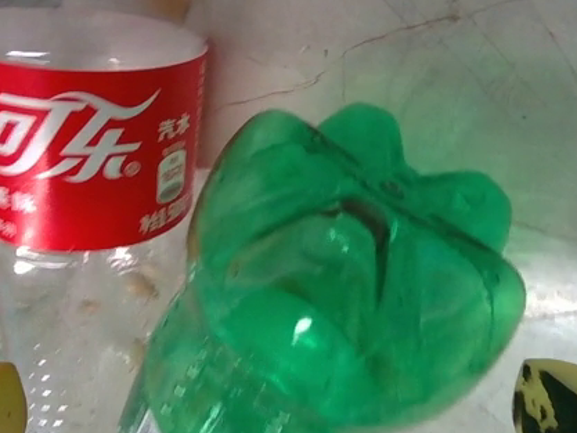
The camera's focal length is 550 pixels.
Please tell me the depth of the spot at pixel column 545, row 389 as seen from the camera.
Approx. 88 mm

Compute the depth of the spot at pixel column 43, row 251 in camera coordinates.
Approx. 127 mm

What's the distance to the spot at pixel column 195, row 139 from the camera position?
Approx. 142 mm

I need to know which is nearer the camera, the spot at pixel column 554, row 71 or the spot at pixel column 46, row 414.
The spot at pixel column 554, row 71

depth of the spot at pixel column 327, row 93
Approx. 134 mm

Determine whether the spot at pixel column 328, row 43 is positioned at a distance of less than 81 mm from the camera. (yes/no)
No

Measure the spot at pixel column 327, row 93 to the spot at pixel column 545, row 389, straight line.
Approx. 80 mm

